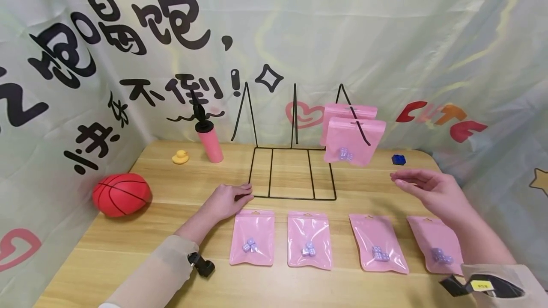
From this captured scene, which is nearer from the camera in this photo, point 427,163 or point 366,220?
point 366,220

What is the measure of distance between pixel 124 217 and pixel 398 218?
2.396 feet

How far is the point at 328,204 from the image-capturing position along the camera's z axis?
0.561m

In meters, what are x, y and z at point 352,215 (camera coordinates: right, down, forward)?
(0.218, 0.182, 0.536)

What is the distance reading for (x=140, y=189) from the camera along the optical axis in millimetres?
511

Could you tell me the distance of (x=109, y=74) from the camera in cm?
51.3

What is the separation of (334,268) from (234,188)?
0.311m

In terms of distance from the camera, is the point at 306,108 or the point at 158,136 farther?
the point at 158,136

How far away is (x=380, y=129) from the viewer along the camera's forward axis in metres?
0.387

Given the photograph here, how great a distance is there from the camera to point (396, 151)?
0.684 metres

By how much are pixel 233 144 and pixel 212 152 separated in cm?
10.0

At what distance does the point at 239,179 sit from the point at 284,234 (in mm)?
224

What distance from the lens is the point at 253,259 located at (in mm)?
457

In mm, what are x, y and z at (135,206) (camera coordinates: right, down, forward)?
(-338, 145, 501)

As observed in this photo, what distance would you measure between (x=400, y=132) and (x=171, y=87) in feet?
2.249

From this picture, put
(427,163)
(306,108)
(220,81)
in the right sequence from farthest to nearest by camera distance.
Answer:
(427,163), (306,108), (220,81)

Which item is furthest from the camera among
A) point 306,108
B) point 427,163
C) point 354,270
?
point 427,163

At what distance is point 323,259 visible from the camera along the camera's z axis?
45.9 centimetres

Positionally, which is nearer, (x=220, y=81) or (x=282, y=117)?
(x=220, y=81)

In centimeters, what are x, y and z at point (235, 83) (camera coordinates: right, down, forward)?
(-8.9, -20.1, 51.6)

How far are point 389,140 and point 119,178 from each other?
783 millimetres

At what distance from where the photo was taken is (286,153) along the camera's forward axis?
0.692m

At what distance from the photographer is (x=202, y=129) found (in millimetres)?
552
